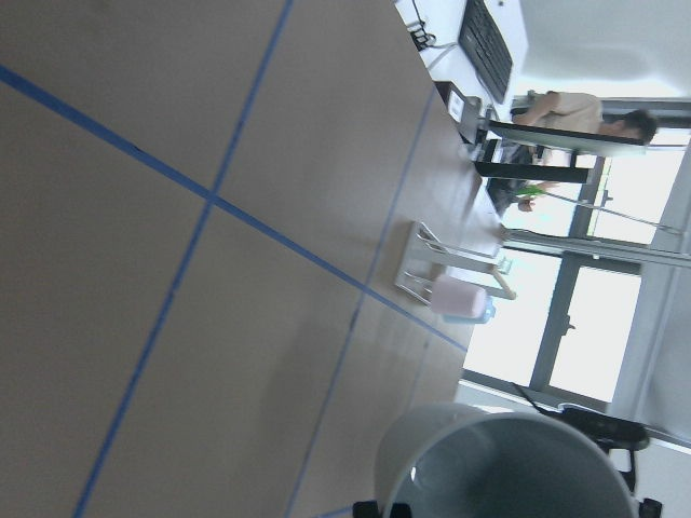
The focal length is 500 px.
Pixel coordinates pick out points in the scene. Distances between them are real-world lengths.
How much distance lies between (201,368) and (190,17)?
34.9cm

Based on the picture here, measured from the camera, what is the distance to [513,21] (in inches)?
62.03

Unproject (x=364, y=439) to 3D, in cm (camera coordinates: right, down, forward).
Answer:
(3.5, 34.2, 96.4)

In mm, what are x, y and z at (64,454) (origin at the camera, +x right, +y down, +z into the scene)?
(-238, 163, 422)

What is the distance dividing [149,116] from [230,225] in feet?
0.476

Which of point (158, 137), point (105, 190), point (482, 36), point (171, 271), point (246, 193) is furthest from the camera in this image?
point (482, 36)

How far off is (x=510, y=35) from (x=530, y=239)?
647mm

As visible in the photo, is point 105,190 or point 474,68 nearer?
point 105,190

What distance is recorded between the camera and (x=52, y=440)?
410mm

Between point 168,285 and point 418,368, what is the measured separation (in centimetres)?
77.8

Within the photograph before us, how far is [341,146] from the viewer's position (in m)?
0.699

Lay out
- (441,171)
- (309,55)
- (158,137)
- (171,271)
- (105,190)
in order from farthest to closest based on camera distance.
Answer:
(441,171) → (309,55) → (171,271) → (158,137) → (105,190)

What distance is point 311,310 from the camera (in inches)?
28.07

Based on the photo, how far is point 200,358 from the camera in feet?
1.772

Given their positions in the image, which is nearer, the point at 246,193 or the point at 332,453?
the point at 246,193

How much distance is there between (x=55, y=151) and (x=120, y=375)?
0.203 metres

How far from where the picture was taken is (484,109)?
4.609 feet

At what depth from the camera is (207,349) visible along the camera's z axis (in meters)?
0.547

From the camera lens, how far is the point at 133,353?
464 mm

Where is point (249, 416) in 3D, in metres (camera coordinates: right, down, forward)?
(-0.122, 0.196, 0.637)

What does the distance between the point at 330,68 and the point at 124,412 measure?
0.465m

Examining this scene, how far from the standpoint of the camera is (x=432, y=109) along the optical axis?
932mm

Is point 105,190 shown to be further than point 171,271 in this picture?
No
